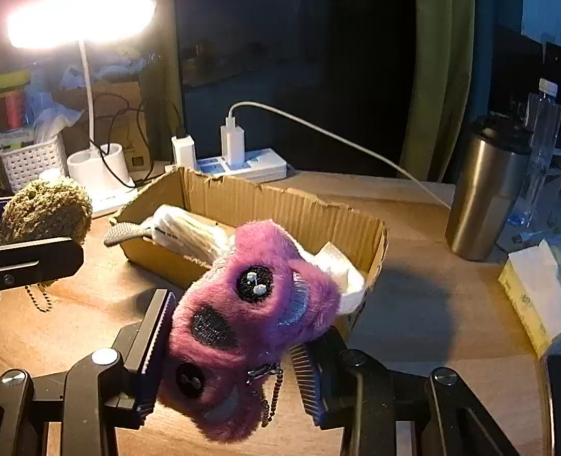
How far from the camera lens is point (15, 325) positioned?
0.23 m

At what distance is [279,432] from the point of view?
20.2 cm

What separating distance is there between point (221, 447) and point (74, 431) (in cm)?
18.5

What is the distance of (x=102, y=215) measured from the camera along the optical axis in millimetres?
407

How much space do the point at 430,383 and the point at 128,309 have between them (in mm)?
289

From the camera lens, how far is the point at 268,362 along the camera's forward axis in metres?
0.09

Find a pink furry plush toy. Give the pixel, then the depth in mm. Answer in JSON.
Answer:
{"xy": [247, 315], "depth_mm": 87}

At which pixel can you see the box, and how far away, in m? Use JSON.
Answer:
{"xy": [284, 206], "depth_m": 0.347}

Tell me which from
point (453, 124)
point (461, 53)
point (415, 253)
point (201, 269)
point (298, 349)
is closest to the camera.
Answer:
point (298, 349)

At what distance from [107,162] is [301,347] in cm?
43.5

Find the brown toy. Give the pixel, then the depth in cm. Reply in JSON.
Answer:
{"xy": [46, 211], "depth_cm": 12.0}

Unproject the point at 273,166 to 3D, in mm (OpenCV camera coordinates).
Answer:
(-10, -97, 498)

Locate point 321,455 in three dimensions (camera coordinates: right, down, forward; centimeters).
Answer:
(3.7, 16.4, 18.7)

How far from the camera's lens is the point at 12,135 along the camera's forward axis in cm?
32.6

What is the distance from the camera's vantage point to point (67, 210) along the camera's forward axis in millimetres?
126

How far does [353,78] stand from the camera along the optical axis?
79.6cm

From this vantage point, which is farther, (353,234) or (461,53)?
(461,53)

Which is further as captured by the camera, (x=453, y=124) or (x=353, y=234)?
(x=453, y=124)

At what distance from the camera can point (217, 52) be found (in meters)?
0.68

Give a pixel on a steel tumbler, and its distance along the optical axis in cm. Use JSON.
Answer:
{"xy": [485, 190], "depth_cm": 30.3}

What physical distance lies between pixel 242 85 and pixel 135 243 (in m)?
0.59
